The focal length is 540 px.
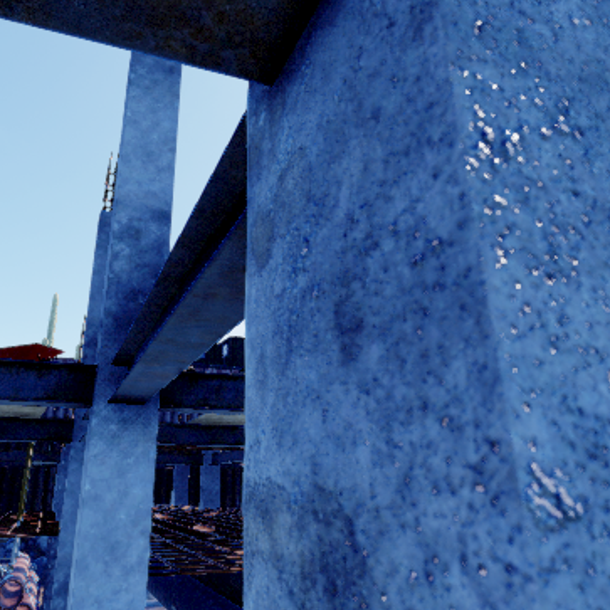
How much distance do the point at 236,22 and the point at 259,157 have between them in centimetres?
26

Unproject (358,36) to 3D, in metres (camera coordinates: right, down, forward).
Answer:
(0.07, -0.36, 0.70)

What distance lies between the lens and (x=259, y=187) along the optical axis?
1018mm

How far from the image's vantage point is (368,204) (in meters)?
0.63

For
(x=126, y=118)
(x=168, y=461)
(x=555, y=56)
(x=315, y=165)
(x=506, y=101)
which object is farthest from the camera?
(x=168, y=461)

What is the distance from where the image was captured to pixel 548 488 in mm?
412

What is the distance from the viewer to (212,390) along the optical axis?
5717 mm

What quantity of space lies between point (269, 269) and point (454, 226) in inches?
18.6

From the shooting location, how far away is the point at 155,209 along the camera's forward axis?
5732 millimetres

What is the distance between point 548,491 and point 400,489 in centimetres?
15

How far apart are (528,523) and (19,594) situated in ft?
63.4

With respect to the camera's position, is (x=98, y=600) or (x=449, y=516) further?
(x=98, y=600)

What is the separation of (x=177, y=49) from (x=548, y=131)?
2.14ft

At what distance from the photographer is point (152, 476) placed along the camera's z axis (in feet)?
16.3

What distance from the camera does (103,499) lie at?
4.74 meters

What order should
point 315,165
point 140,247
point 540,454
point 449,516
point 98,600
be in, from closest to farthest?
point 540,454
point 449,516
point 315,165
point 98,600
point 140,247

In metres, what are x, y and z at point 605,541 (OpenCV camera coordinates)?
(0.21, 0.17, 0.42)

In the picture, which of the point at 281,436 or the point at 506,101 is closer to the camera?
the point at 506,101

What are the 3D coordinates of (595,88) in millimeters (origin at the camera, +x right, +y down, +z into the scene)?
(317, -242, 607)

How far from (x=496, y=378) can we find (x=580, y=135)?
30cm

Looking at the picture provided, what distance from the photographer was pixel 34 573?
19.6 metres

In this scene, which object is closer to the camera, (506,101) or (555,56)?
(506,101)

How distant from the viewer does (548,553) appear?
0.40 meters
